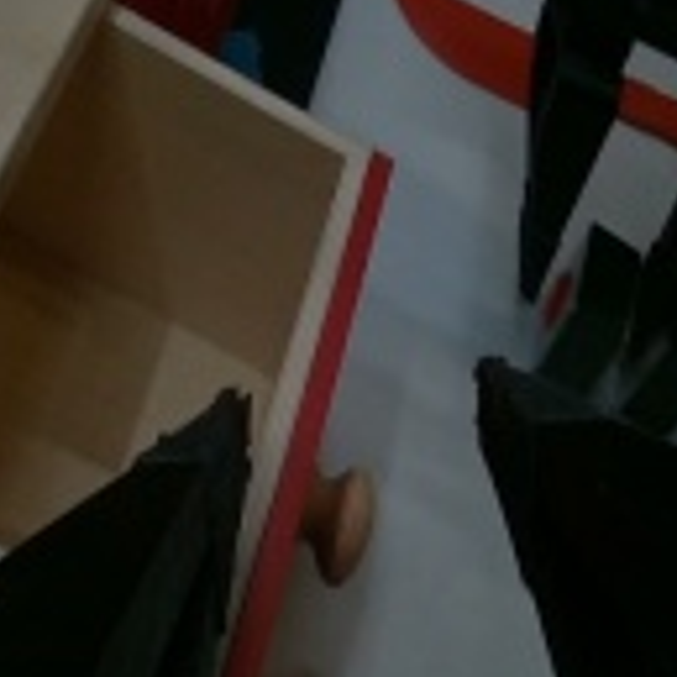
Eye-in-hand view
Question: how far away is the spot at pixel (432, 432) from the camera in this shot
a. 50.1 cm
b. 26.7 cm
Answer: b

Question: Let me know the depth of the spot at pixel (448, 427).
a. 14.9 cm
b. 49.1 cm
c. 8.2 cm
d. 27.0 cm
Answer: d

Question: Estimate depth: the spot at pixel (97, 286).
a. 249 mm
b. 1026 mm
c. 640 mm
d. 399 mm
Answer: a

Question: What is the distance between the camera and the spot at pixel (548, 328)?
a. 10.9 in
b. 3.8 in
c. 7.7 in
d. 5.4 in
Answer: a

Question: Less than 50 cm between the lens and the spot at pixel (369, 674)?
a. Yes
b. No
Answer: a

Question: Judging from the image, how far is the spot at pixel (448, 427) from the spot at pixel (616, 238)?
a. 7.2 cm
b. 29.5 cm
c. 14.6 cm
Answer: a

